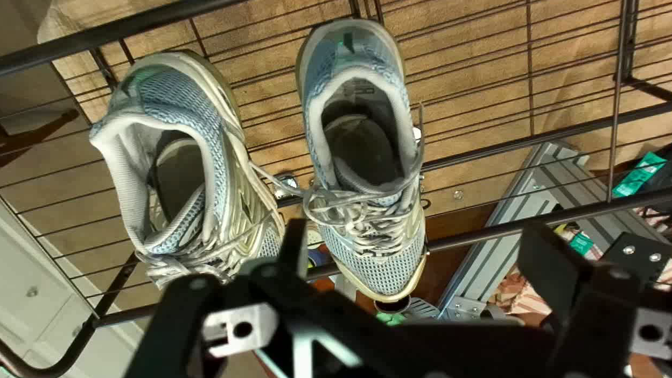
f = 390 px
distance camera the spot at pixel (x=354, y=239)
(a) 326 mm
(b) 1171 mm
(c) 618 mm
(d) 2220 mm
a
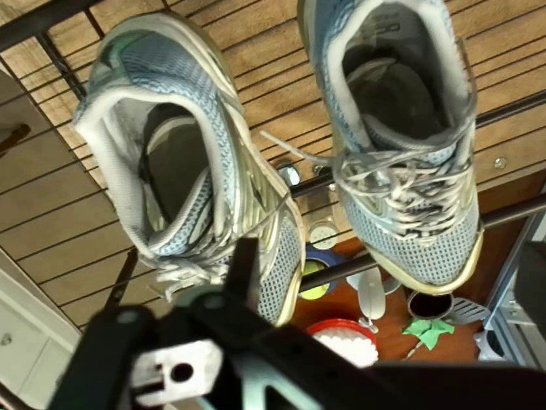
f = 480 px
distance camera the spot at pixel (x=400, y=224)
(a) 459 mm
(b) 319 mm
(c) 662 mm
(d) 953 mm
b
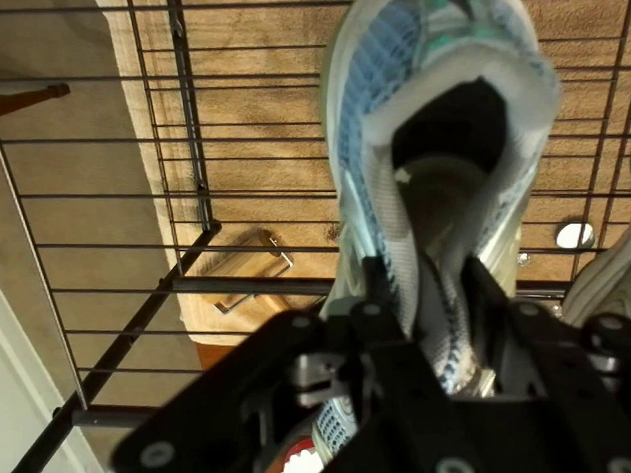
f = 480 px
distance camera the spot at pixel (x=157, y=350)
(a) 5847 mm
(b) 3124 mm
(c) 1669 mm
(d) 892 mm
c
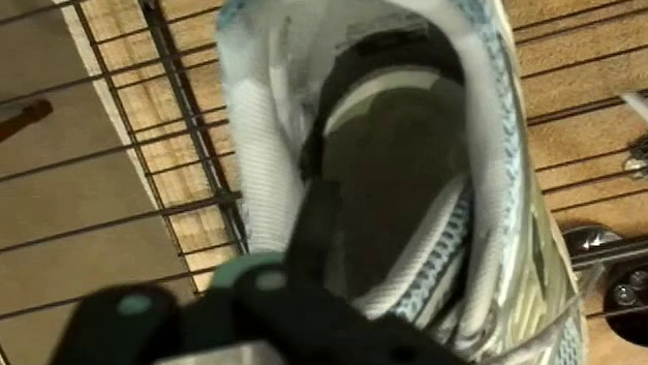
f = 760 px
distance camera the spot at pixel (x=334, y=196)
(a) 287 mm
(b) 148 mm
b
